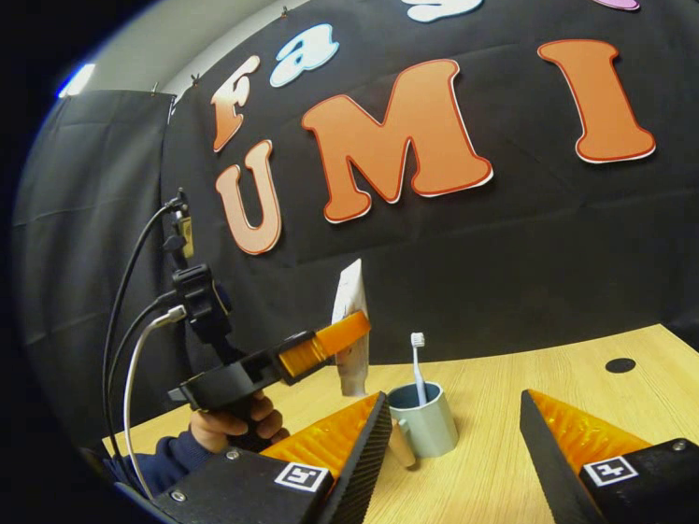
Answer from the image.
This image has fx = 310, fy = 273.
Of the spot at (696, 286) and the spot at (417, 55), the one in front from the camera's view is the spot at (696, 286).
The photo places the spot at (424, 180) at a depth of 526 mm.
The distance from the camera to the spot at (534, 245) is 450 mm.
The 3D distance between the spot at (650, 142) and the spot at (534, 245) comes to 318 mm.
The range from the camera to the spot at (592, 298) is 409 mm.
